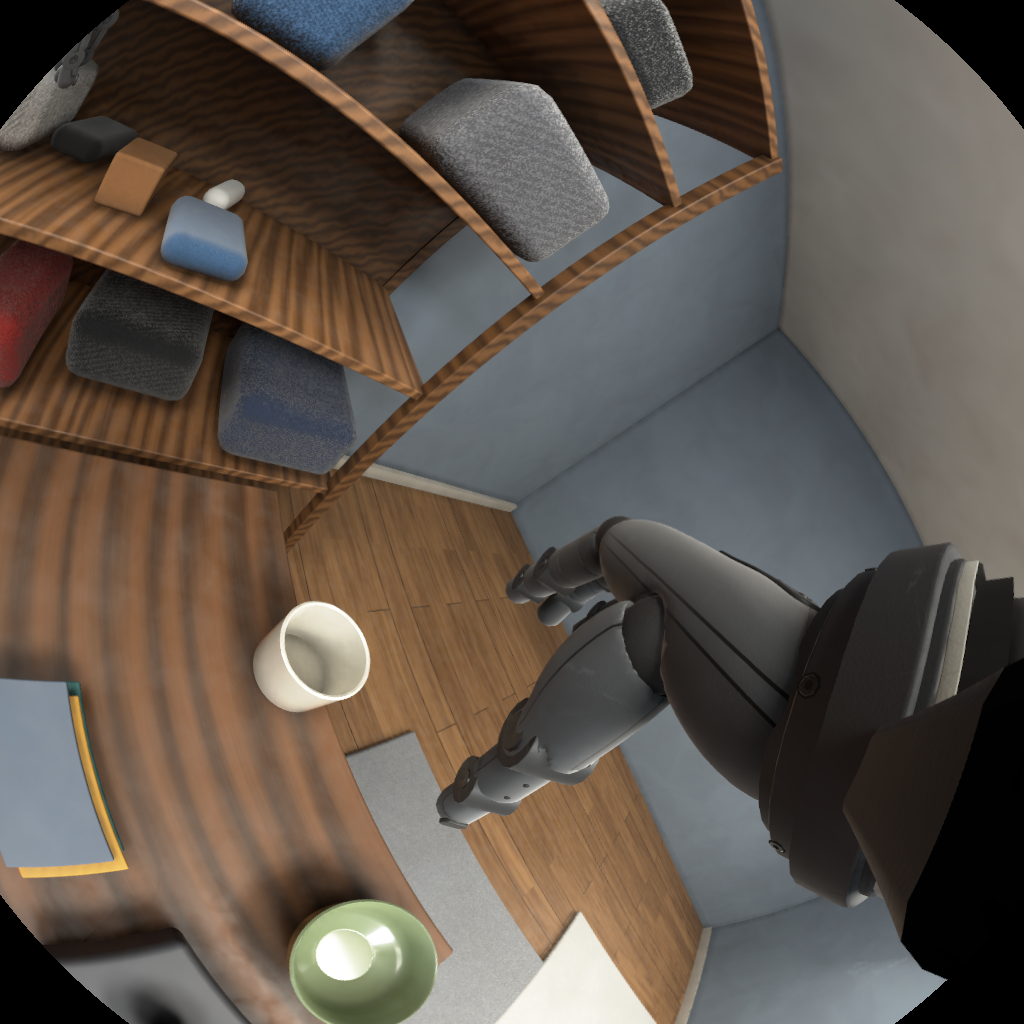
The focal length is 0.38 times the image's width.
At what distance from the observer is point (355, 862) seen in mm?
237

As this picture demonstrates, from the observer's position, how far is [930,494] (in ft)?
4.285

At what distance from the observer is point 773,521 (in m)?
2.187

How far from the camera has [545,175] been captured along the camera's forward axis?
0.486 metres

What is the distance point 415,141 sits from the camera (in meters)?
0.462

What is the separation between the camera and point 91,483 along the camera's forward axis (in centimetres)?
20.9

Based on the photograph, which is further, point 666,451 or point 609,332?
point 666,451

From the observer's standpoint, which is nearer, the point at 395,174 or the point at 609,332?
the point at 395,174

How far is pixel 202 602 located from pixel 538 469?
8.626 feet

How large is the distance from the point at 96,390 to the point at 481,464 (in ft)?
6.878

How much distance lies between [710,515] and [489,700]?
1.865 meters

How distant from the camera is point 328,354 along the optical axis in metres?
0.636

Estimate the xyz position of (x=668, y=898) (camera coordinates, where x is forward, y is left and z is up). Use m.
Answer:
(1.680, -1.185, -2.927)

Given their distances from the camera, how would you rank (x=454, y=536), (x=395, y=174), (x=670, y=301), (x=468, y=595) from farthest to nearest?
(x=454, y=536), (x=468, y=595), (x=670, y=301), (x=395, y=174)

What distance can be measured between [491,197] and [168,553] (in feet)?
2.264

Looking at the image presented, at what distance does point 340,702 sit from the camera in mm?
1134

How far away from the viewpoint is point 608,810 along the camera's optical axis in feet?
6.243

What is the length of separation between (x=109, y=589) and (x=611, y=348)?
83.07 inches

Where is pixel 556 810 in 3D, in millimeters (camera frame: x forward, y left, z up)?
(1592, -234, -1567)

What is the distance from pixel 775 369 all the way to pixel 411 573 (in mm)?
2817

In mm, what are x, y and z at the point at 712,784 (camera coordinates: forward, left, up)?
(2070, -1477, -2008)

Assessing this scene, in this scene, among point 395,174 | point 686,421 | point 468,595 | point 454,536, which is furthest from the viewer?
point 686,421

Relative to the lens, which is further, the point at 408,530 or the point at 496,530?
the point at 496,530
